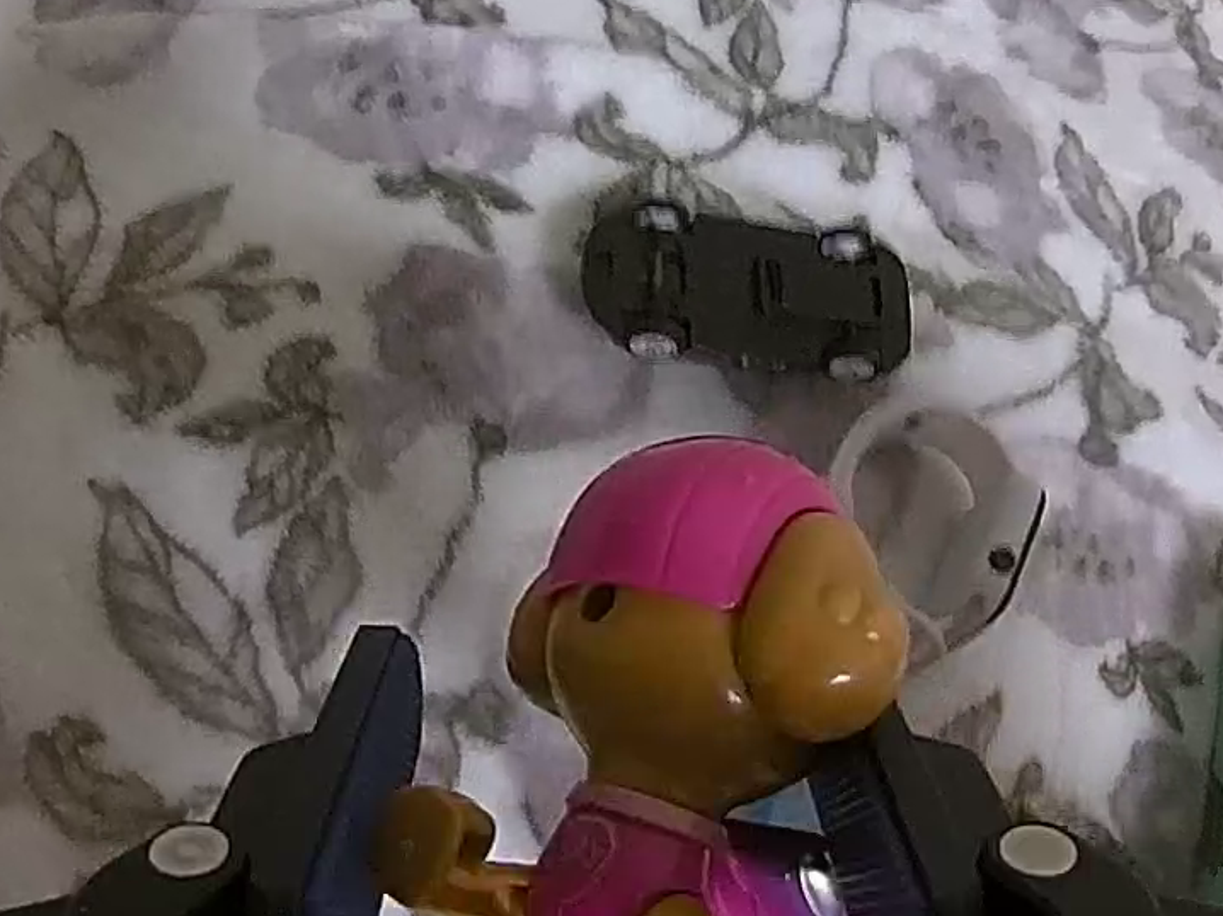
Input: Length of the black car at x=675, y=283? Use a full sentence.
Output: The longest measurement of the black car at x=675, y=283 is around 7.4 centimeters.
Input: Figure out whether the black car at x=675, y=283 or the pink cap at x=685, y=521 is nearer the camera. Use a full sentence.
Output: Comparing the pink cap at x=685, y=521 with the black car at x=675, y=283, the nearer to the camera is the pink cap.
